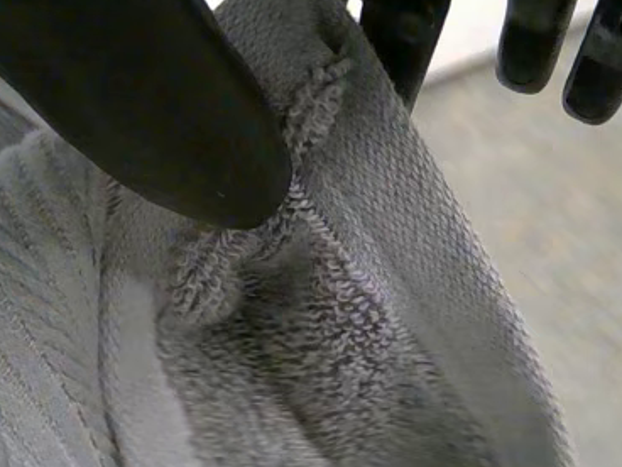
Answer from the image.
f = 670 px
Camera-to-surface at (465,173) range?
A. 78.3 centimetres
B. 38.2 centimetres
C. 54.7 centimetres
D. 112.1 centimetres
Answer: A. 78.3 centimetres
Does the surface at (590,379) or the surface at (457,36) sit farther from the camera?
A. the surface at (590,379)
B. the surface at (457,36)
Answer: B. the surface at (457,36)
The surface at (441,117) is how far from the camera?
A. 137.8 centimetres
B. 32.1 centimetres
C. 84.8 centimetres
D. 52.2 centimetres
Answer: C. 84.8 centimetres
